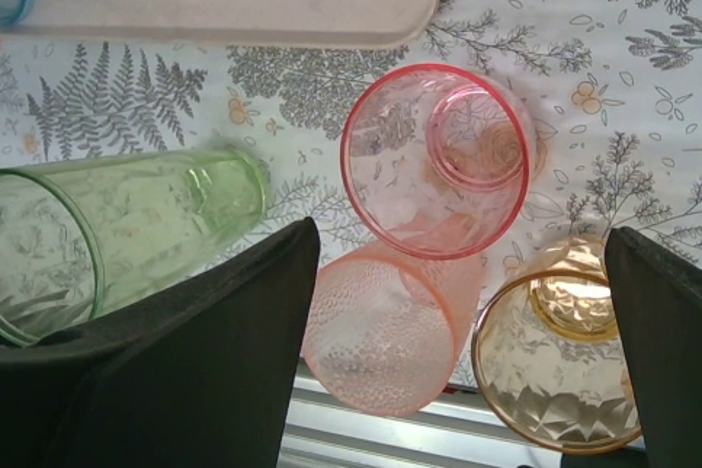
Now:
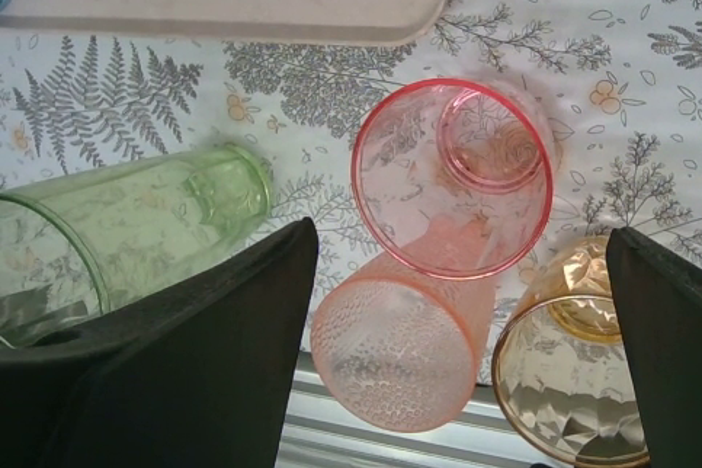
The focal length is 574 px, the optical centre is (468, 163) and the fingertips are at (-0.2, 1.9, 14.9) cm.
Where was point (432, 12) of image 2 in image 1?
[423, 17]
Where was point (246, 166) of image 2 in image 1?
[244, 166]
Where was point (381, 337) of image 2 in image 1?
[368, 330]
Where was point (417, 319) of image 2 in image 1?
[405, 316]
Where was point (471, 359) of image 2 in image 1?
[452, 342]
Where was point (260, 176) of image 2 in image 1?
[257, 177]
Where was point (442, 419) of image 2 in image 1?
[422, 402]
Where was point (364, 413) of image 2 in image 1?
[346, 397]
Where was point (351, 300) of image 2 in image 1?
[339, 288]
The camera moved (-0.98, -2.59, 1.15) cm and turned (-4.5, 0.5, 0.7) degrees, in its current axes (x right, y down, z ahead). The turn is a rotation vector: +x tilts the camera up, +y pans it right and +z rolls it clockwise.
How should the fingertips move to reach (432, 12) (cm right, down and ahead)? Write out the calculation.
Match in image 1: (423, 17)
Lens distortion: small
Corrected for the turn = (423, 17) rotated by (4.5, -0.5, -0.7) degrees = (415, -32)
Disparity in y = -32 − 12 = -44 px
Pixels from centre = -32 − 163 = -195 px
Depth = (focal length × move down − pixels from centre × move ahead) / disparity = (574 × (-2.59) − (-195) × 1.15) / (-44) = (-1486.66 − (-224.25)) / (-44) = -1262.41 / (-44) = 28.7 cm
Right of the camera = (x − centre x) × depth / focal length = (432 − 468) × 28.7 / 574 = -1.8 cm
Down from the camera = (y − centre y) × depth / focal length = (12 − 163) × 28.7 / 574 = -7.5 cm
Offset = (right, down, depth) − fingertips = (-1.8, -7.5, 28.7) − (-0.2, 1.9, 14.9) = (-1.6, -9.4, 13.8) cm
Between the fingers? no
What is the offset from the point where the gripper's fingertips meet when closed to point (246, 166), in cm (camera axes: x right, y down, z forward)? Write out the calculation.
Match in image 1: (244, 166)
Lens distortion: small
Corrected for the turn = (244, 166) rotated by (4.5, -0.5, -0.7) degrees = (237, 124)
Disparity in y = 124 − 166 = -42 px
Pixels from centre = 124 − 163 = -39 px
Depth = (focal length × move down − pixels from centre × move ahead) / disparity = (574 × (-2.59) − (-39) × 1.15) / (-42) = (-1486.66 − (-44.85)) / (-42) = -1441.81 / (-42) = 34.3 cm
Right of the camera = (x − centre x) × depth / focal length = (246 − 468) × 34.3 / 574 = -13.3 cm
Down from the camera = (y − centre y) × depth / focal length = (166 − 163) × 34.3 / 574 = 0.2 cm
Offset = (right, down, depth) − fingertips = (-13.3, 0.2, 34.3) − (-0.2, 1.9, 14.9) = (-13.1, -1.7, 19.4) cm
Between the fingers? no
